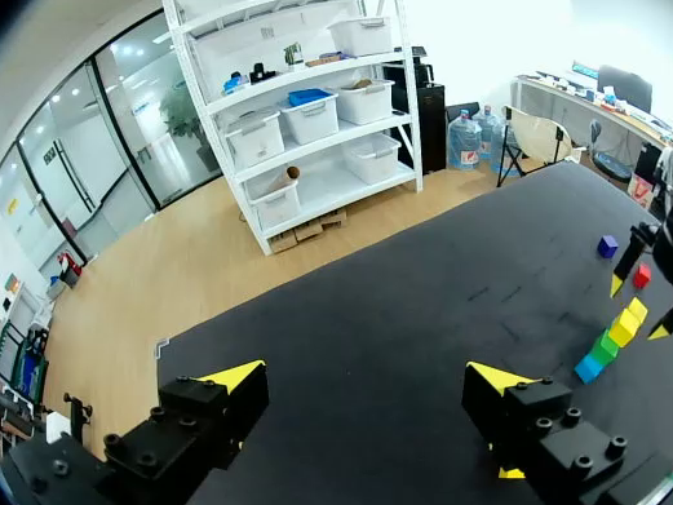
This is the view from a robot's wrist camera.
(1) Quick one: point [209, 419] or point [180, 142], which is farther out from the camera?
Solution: point [180, 142]
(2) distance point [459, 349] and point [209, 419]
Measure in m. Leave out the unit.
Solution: 0.319
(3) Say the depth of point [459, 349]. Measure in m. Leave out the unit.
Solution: 0.305
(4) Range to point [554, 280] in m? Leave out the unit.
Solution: 0.329
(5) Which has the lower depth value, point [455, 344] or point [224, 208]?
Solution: point [455, 344]
